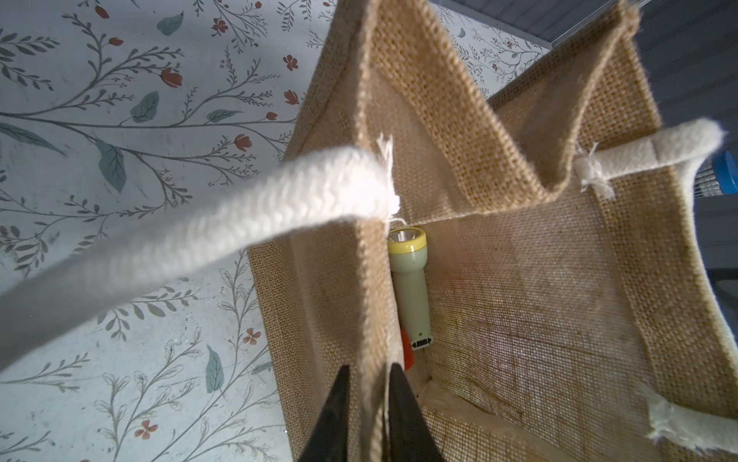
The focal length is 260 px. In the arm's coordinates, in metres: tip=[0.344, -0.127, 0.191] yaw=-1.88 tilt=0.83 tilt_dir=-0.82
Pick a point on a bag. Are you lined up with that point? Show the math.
Bag: at (575, 310)
Spot straight below the gripper: (367, 376)
Error right in the picture ≈ 0.147 m
Error up in the picture ≈ 0.019 m
Picture right, in the arm's axes = (cos(yaw), sin(yaw)) = (cos(-1.88), sin(-1.88)) = (-0.304, -0.953)
Picture up, in the arm's axes = (-sin(yaw), cos(yaw)) = (0.953, -0.304)
Move = error right · picture right + error up · picture up = 0.147 · (-0.304, -0.953) + 0.019 · (0.953, -0.304) = (-0.027, -0.146) m
Target = tip + move = (0.344, -0.127) + (-0.027, -0.146) = (0.317, -0.273) m
Distance to move = √((-0.027)² + (-0.146)²) = 0.148 m
Lined up (within 0.02 m)? 0.148 ≥ 0.02, so no
